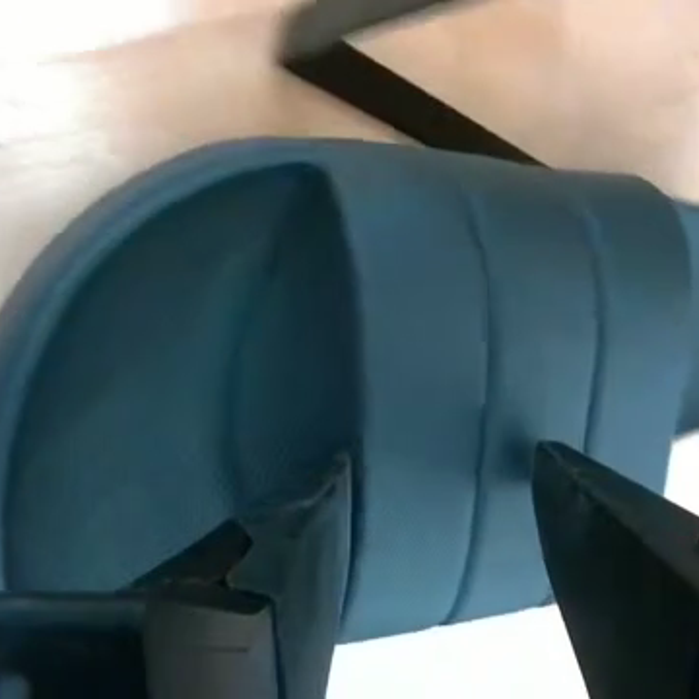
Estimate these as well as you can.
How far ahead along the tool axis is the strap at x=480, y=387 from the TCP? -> 8mm more.
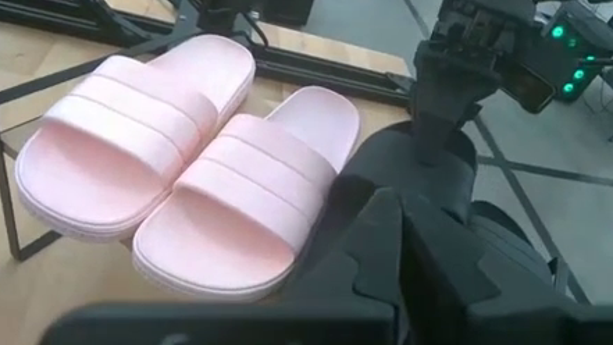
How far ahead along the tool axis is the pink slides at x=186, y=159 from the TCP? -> 182mm more.
